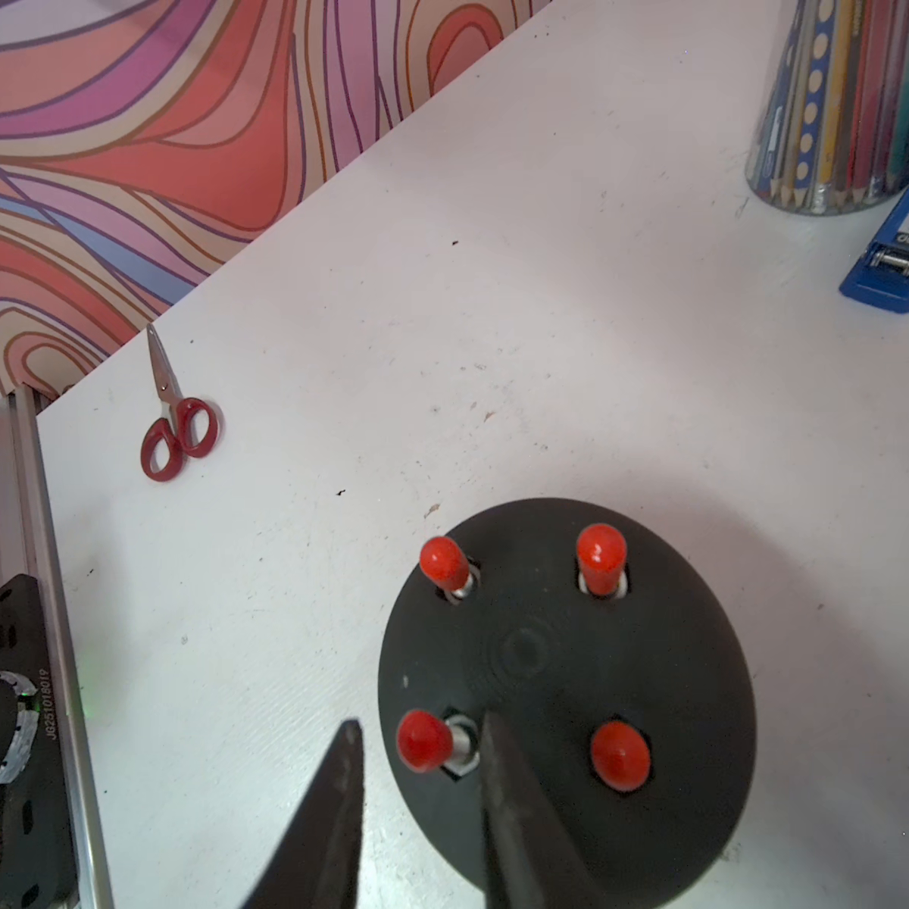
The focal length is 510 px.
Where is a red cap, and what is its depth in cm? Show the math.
Location: (619, 746)
Opposite edges: (600, 777), (641, 736)
Apparent size = √((641 − 600)² + (777 − 736)²) = 58 px
Physical size ≈ 1.1 cm
Depth = focal length × physical size ÷ apparent size = 510 × 1.1 ÷ 58 = 9.7 cm
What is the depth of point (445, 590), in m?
0.148
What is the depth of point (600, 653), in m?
0.132
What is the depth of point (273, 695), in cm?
27.4
